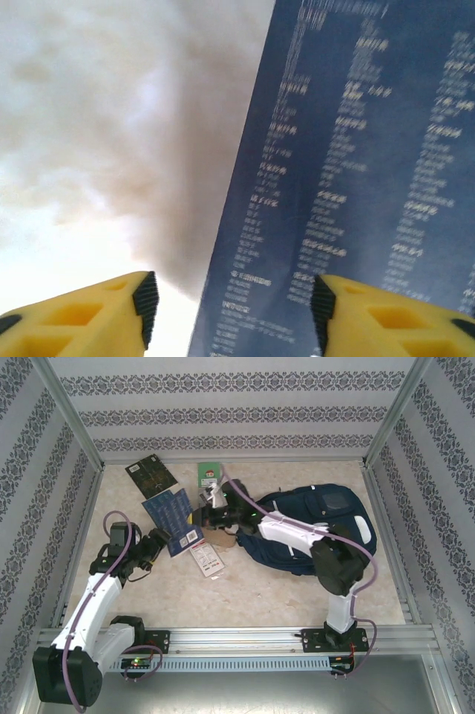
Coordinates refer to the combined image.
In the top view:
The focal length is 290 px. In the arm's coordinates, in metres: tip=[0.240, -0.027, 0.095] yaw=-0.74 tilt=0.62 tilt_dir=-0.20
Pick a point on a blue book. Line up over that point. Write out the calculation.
Blue book: pixel (356, 186)
Where the gripper would land: (156, 221)
Gap right in the picture ≈ 0.052 m
Gap up in the picture ≈ 0.030 m
Picture right, in the arm's axes = (cos(yaw), sin(yaw)) = (cos(-0.74), sin(-0.74)) = (0.738, -0.674)
Picture up, in the arm's axes = (-sin(yaw), cos(yaw)) = (0.674, 0.738)
Move = gap right × picture right + gap up × picture up = 0.052 × (0.738, -0.674) + 0.030 × (0.674, 0.738) = (0.059, -0.013) m
Goal = tip + move = (0.240, -0.027) + (0.059, -0.013) = (0.299, -0.040) m
Distance to move = √(0.059² + (-0.013)²) = 0.060 m
Lined up to begin with (within 0.02 m)? 0.060 ≥ 0.02, so no
